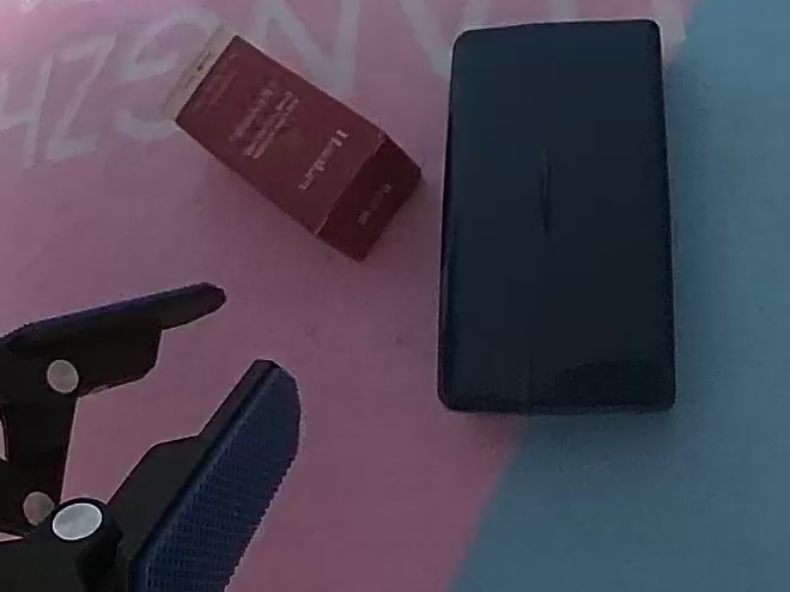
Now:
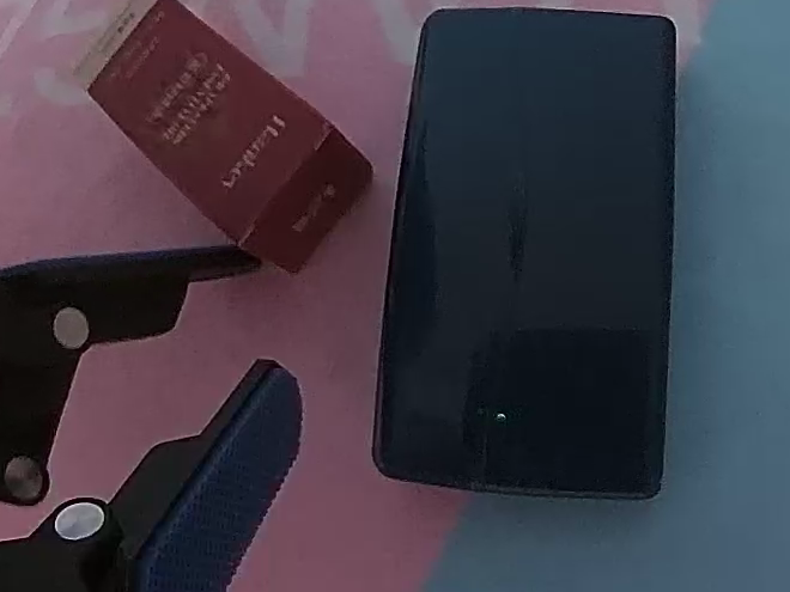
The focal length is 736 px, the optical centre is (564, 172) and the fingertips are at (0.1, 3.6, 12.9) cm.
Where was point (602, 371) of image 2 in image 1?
[620, 315]
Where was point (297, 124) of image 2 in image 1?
[356, 135]
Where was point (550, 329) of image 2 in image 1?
[574, 282]
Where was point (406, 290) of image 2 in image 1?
[455, 259]
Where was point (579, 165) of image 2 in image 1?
[587, 149]
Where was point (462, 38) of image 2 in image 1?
[481, 57]
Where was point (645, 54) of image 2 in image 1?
[635, 56]
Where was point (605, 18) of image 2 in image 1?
[602, 27]
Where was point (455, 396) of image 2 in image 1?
[501, 340]
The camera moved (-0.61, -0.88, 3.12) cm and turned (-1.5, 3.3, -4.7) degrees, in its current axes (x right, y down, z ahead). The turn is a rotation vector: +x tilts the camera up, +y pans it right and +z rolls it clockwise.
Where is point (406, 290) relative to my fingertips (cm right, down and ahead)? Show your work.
Same point in image 1: (455, 259)
Lens distortion: small
Without the rotation = (455, 259) rotated by (1.5, -3.3, 4.7) degrees = (406, 229)
Shift in y = 229 - 290 = -61 px
Pixels from centre = 229 - 172 = 57 px
Depth = (focal length * move down - pixels from centre * move ahead) / shift = (736 * (-0.88) - 57 * 3.12) / (-61) = (-647.68 - 177.84) / (-61) = -825.52 / (-61) = 13.5 cm
Right of the camera = (x - centre x) * depth / focal length = (406 - 564) * 13.5 / 736 = -2.9 cm
Down from the camera = (y - centre y) * depth / focal length = (290 - 172) * 13.5 / 736 = 2.2 cm
From the fingertips = (right, down, depth) - fingertips = (-2.9, 2.2, 13.5) - (0.1, 3.6, 12.9) = (-3.0, -1.4, 0.6) cm
Between the fingers? maybe
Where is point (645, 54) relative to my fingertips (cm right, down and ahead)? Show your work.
Same point in image 1: (635, 56)
Lens distortion: small
Without the rotation = (635, 56) rotated by (1.5, -3.3, 4.7) degrees = (603, 41)
Shift in x = 603 - 645 = -42 px
Pixels from centre = 603 - 564 = 39 px
Depth = (focal length * move right - pixels from centre * move ahead) / shift = (736 * (-0.61) - 39 * 3.12) / (-42) = (-448.96 - 121.68) / (-42) = -570.64 / (-42) = 13.6 cm
Right of the camera = (x - centre x) * depth / focal length = (645 - 564) * 13.6 / 736 = 1.5 cm
Down from the camera = (y - centre y) * depth / focal length = (54 - 172) * 13.6 / 736 = -2.2 cm
From the fingertips = (right, down, depth) - fingertips = (1.5, -2.2, 13.6) - (0.1, 3.6, 12.9) = (1.4, -5.8, 0.7) cm
Between the fingers? no
